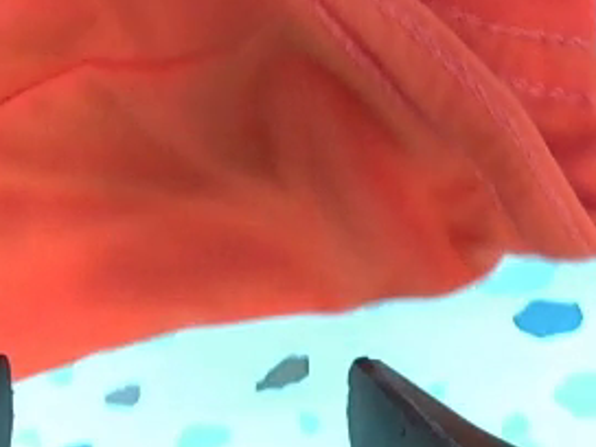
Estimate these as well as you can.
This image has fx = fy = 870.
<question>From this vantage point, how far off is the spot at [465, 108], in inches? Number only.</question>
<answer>5.4</answer>
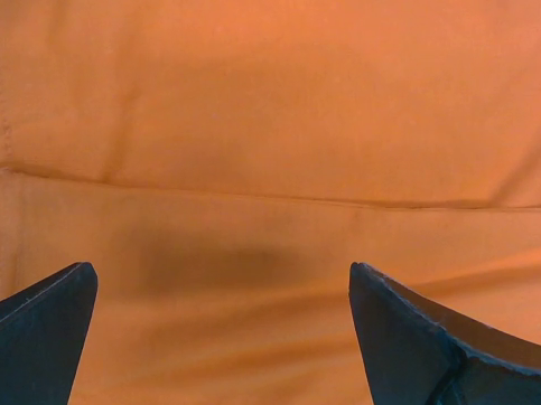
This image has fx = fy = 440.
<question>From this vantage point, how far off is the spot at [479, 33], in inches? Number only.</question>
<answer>8.0</answer>
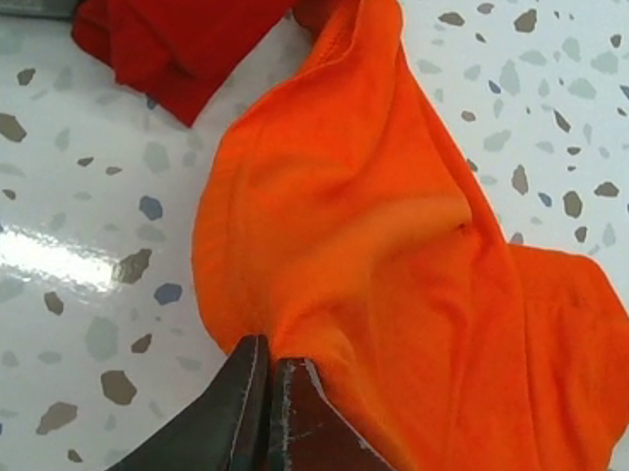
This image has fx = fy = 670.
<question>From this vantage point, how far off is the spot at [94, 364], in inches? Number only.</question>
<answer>14.0</answer>
